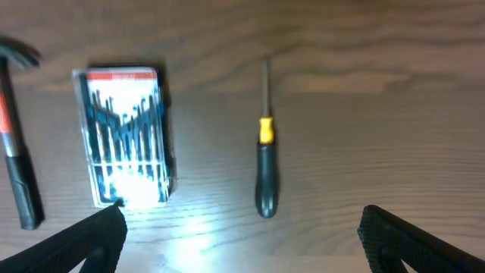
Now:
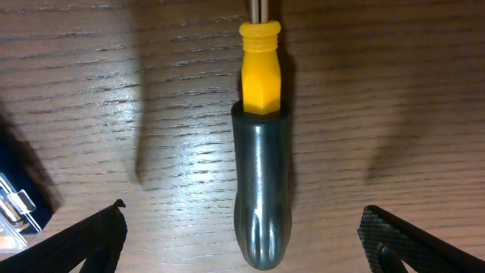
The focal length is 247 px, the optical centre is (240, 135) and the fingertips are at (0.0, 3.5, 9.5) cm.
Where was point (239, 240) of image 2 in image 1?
[257, 204]
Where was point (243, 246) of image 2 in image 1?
[258, 205]
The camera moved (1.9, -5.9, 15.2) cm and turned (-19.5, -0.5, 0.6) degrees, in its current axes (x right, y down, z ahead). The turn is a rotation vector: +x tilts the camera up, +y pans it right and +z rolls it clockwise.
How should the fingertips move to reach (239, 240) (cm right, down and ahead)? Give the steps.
Match in image 1: (257, 204)
Lens distortion: small
With the camera's turn undone = (257, 204) rotated by (19.5, 0.5, -0.6) degrees = (259, 118)
Parallax in y = 118 − 240 = -122 px
Pixels from centre = 118 − 135 = -17 px
Depth = (focal length × move down − pixels from centre × move ahead) / parallax = (247 × (-5.9) − (-17) × 15.2) / (-122) = (-1457.3 − (-258.4)) / (-122) = -1198.9 / (-122) = 9.8 cm
Right of the camera = (x − centre x) × depth / focal length = (239 − 240) × 9.8 / 247 = 0.0 cm
Down from the camera = (y − centre y) × depth / focal length = (240 − 135) × 9.8 / 247 = 4.2 cm
Offset = (right, down, depth) − fingertips = (0.0, 4.2, 9.8) − (0.0, 3.5, 9.5) = (0.0, 0.7, 0.3) cm
Would the fingertips close on that exact spot? yes
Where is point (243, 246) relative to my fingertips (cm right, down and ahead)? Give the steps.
Match in image 1: (258, 205)
Lens distortion: small
With the camera's turn undone = (258, 205) rotated by (19.5, 0.5, -0.6) degrees = (260, 119)
Parallax in y = 119 − 246 = -127 px
Pixels from centre = 119 − 135 = -16 px
Depth = (focal length × move down − pixels from centre × move ahead) / parallax = (247 × (-5.9) − (-16) × 15.2) / (-127) = (-1457.3 − (-243.2)) / (-127) = -1214.1 / (-127) = 9.6 cm
Right of the camera = (x − centre x) × depth / focal length = (243 − 240) × 9.6 / 247 = 0.1 cm
Down from the camera = (y − centre y) × depth / focal length = (246 − 135) × 9.6 / 247 = 4.3 cm
Offset = (right, down, depth) − fingertips = (0.1, 4.3, 9.6) − (0.0, 3.5, 9.5) = (0.1, 0.8, 0.1) cm
Would the fingertips close on that exact spot? yes
